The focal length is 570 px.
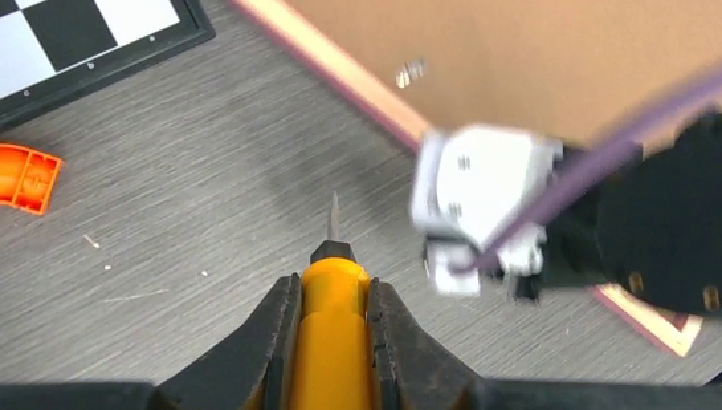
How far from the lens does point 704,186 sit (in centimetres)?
17.8

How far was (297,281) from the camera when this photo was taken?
0.446 feet

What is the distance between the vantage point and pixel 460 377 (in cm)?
8.2

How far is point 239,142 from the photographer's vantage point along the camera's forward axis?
35.2 centimetres

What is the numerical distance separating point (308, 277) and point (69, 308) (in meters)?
0.247

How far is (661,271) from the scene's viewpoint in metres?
0.181

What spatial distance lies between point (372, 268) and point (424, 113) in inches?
4.29

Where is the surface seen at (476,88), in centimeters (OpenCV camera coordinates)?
(7.9, -8.0, 39.9)

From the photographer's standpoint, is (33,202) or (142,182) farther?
(142,182)

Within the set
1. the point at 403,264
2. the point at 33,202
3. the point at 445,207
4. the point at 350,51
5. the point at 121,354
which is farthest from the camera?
the point at 403,264

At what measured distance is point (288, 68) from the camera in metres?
0.360

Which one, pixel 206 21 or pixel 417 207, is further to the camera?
pixel 206 21

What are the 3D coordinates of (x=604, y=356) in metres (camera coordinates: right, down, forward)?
(0.193, 0.120, 0.457)

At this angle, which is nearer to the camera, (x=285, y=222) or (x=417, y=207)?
(x=417, y=207)

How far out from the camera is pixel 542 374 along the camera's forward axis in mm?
437

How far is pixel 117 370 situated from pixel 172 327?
0.132 feet

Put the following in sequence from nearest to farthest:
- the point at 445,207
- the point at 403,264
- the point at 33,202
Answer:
the point at 445,207, the point at 33,202, the point at 403,264

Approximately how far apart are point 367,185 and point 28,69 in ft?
0.678

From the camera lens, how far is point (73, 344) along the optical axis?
1.058ft

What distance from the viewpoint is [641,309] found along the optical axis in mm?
448

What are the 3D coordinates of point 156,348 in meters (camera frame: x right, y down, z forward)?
(-0.123, 0.087, 0.339)

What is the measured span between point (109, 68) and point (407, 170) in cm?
19.5

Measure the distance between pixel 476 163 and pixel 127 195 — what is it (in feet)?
0.675
